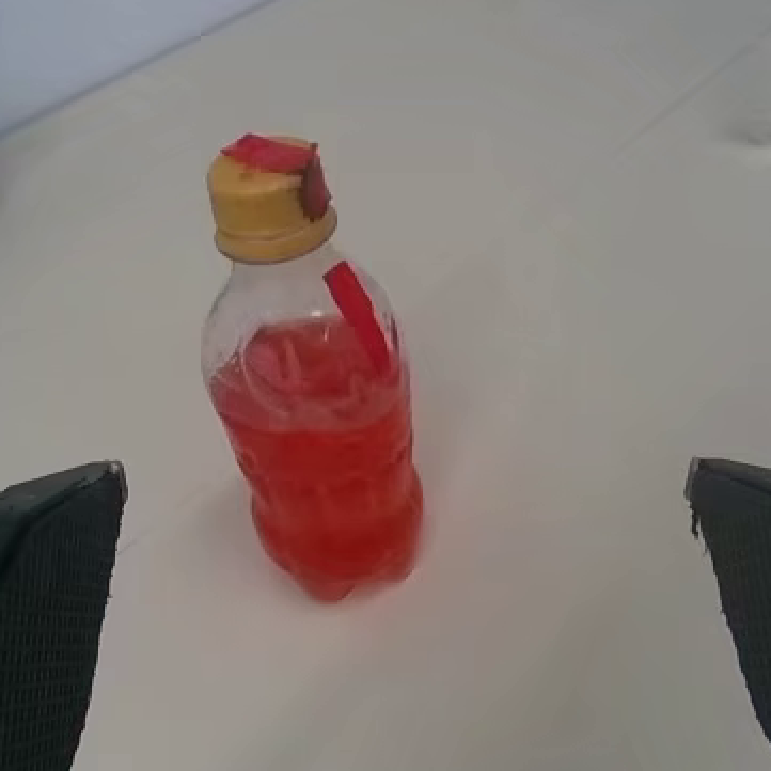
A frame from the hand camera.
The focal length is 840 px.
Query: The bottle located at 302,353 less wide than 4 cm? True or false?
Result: False.
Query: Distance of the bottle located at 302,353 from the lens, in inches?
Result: Around 8.6 in.
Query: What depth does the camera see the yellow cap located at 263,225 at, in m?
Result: Around 0.193 m.
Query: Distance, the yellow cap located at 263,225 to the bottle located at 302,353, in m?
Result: Around 0.038 m.
